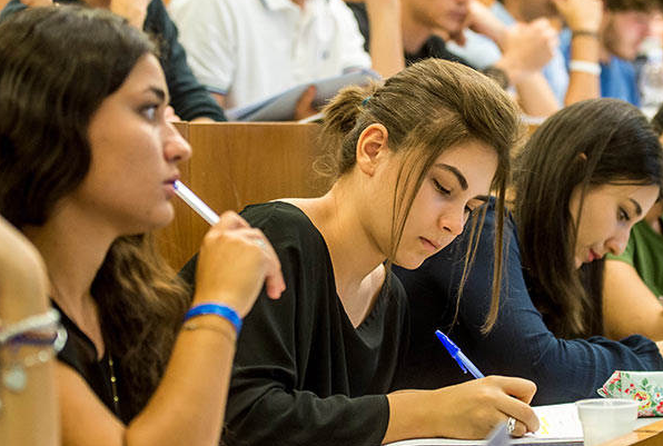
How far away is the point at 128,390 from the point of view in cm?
138

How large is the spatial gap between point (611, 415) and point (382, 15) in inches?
72.1

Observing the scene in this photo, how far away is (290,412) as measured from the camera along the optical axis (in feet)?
4.88

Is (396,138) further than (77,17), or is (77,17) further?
(396,138)

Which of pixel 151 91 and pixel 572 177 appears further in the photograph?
pixel 572 177

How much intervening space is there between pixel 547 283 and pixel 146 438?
3.69 ft

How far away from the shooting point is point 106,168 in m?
1.25

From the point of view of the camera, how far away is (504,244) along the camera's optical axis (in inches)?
78.0

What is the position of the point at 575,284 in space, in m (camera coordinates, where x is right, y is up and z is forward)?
(0.43, -0.11, 2.15)

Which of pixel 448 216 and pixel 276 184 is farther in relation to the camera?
pixel 276 184

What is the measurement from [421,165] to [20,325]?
2.58 ft

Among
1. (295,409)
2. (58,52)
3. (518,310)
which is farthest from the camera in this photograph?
(518,310)

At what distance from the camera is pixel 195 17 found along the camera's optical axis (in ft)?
9.94

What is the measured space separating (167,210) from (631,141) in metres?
1.11

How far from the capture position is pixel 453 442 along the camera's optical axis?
1.58 m

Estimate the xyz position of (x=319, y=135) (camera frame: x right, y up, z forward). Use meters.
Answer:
(-0.02, 0.14, 2.01)

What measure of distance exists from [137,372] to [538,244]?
3.17ft

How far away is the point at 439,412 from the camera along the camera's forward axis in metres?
1.60

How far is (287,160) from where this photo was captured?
217 centimetres

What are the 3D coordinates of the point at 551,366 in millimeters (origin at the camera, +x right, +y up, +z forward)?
(348, -228, 1919)

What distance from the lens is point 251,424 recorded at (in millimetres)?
1483

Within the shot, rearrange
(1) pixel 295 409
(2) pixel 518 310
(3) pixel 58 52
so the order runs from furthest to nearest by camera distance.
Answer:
(2) pixel 518 310, (1) pixel 295 409, (3) pixel 58 52

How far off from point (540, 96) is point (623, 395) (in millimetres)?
1735
